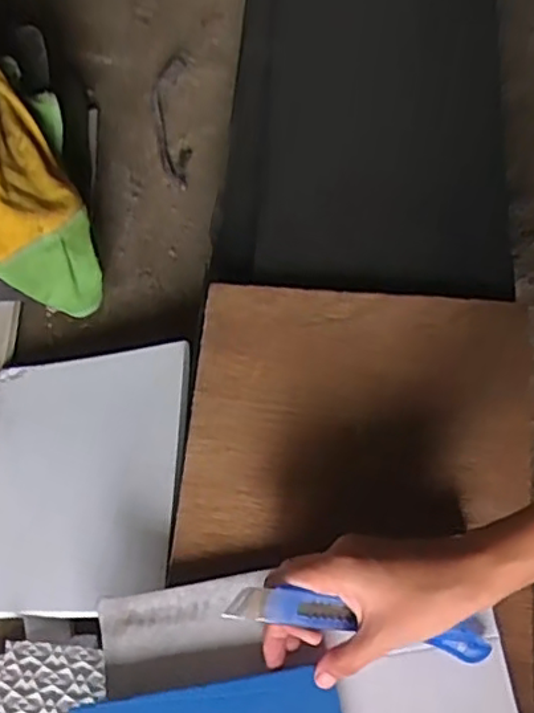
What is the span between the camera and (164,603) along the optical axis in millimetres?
424

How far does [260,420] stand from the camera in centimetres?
49.9

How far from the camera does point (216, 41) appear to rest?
0.812 m

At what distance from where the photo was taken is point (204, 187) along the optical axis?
2.329ft

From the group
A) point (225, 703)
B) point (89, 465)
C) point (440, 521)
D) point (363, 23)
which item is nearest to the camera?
point (225, 703)

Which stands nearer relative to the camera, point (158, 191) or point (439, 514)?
point (439, 514)

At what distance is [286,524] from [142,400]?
0.473 feet

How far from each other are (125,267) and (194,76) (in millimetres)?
231

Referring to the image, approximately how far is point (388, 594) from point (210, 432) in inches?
7.03

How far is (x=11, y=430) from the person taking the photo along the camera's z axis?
549 millimetres

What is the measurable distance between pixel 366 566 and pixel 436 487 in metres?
0.132

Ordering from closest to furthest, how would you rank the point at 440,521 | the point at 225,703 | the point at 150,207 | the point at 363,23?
the point at 225,703 → the point at 440,521 → the point at 150,207 → the point at 363,23

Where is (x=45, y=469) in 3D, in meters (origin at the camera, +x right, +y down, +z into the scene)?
(-0.163, 0.083, 0.526)

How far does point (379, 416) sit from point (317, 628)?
172mm

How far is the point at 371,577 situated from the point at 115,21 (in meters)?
0.673

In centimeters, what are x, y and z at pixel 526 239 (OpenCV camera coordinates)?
(22.3, -9.6, 68.1)

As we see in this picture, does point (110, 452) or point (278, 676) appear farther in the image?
point (110, 452)

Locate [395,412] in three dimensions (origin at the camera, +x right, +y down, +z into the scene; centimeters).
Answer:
(8.7, 4.0, 50.9)

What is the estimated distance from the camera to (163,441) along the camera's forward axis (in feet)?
1.669

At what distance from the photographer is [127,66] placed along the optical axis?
790 millimetres

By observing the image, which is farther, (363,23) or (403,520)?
(363,23)

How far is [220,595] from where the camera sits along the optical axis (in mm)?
428

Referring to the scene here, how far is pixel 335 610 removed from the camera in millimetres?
382
